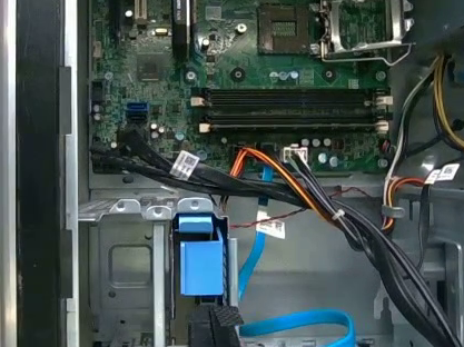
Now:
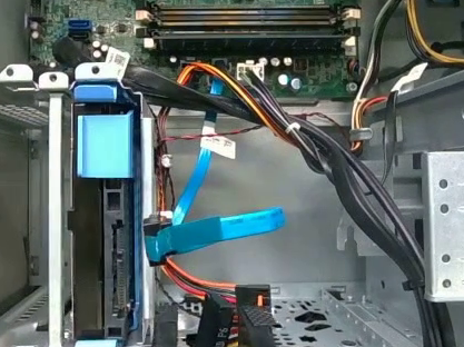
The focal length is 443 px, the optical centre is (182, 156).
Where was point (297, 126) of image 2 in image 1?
[342, 213]
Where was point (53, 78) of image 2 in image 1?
[158, 210]
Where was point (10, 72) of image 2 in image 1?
[121, 205]
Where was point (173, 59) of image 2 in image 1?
[224, 140]
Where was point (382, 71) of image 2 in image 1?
[409, 147]
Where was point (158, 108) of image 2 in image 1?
[218, 197]
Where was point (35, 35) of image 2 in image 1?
[97, 117]
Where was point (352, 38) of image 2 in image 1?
[384, 122]
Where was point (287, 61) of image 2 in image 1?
[326, 142]
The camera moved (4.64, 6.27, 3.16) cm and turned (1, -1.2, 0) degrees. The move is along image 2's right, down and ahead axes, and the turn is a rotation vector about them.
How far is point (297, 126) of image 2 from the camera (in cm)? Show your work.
Match in image 1: (342, 213)
Lens distortion: small
With the camera's turn undone = (342, 213) rotated by (-1, 1.2, 0) degrees = (353, 221)
Disparity in y = 221 − 126 = 95 px
Pixels from centre = 221 − 156 = 65 px
Depth = (focal length × move down − pixels from centre × move ahead) ÷ disparity = (443 × 6.27 − 65 × 3.16) ÷ 95 = (2777.61 − 205.4) ÷ 95 = 2572.21 ÷ 95 = 27.1 cm
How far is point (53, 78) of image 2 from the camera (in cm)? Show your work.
Match in image 1: (158, 210)
Lens distortion: small
With the camera's turn undone = (158, 210) rotated by (-1, 1.2, 0) degrees = (167, 218)
Disparity in y = 218 − 78 = 140 px
Pixels from centre = 218 − 156 = 62 px
Depth = (focal length × move down − pixels from centre × move ahead) ÷ disparity = (443 × 6.27 − 62 × 3.16) ÷ 140 = (2777.61 − 195.92) ÷ 140 = 2581.69 ÷ 140 = 18.4 cm
